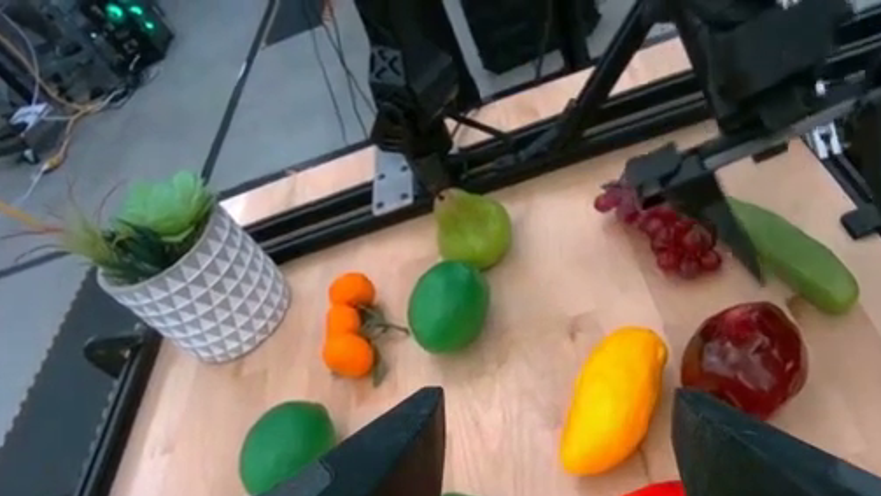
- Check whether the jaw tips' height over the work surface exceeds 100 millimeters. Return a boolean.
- True
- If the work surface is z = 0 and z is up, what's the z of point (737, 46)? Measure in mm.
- 211 millimeters
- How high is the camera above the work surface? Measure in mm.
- 385 millimeters
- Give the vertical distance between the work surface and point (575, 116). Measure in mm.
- 49 millimeters
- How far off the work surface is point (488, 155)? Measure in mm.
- 19 millimeters
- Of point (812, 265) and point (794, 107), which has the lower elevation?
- Point (812, 265)
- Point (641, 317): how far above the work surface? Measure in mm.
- 0 millimeters
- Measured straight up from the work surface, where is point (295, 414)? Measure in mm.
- 54 millimeters
